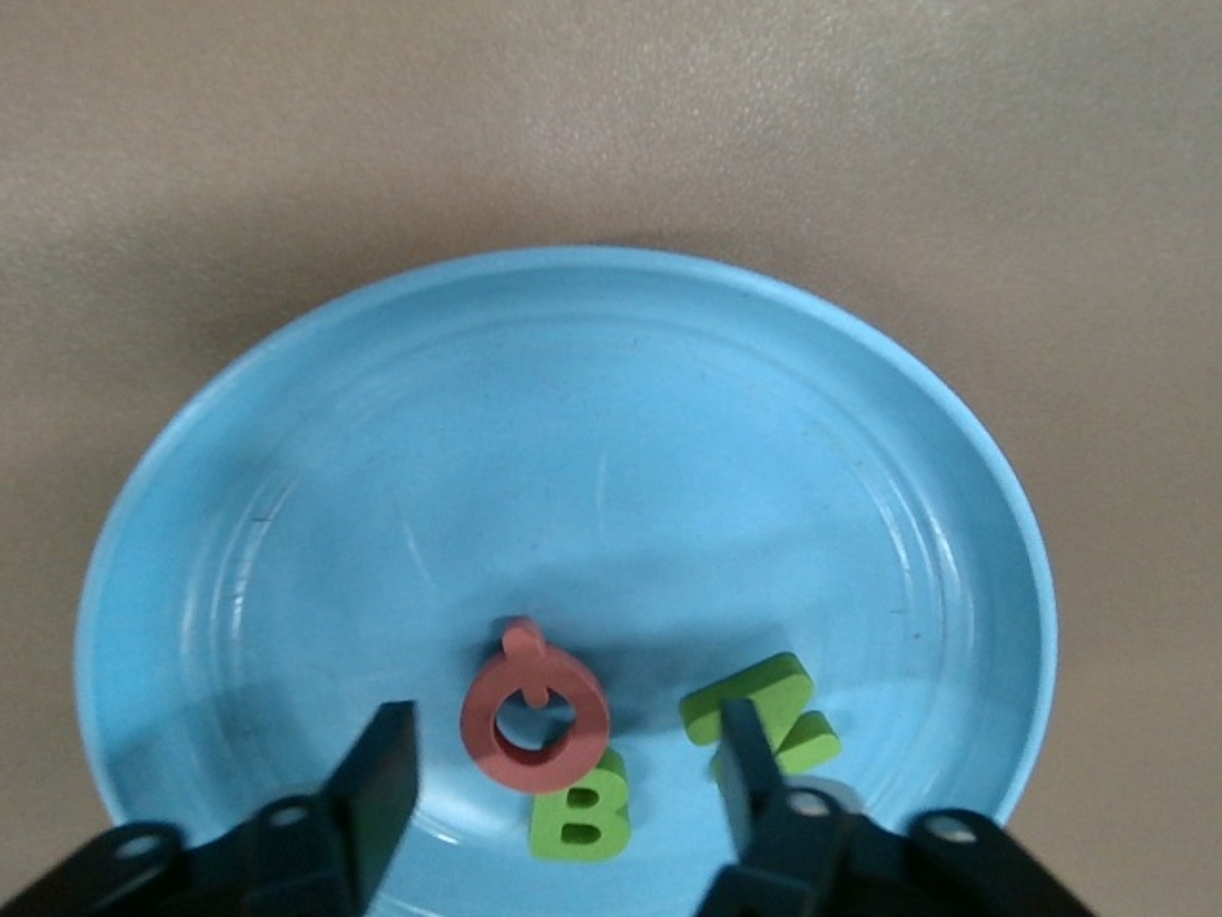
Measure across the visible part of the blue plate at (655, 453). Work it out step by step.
Physical size ≈ 18.2 cm
Opposite edges: (88, 582), (1051, 582)
Size in the image = 1051 − 88 = 963 px
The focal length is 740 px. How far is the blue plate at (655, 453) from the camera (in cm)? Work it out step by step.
Depth = focal length × physical size / size in the image = 740 × 18.2 / 963 = 14.0 cm
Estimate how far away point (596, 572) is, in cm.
16.3
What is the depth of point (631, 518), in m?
0.159
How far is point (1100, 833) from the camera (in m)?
0.207
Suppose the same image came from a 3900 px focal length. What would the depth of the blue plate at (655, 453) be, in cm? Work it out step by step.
Depth = focal length × physical size / size in the image = 3900 × 18.2 / 963 = 73.7 cm
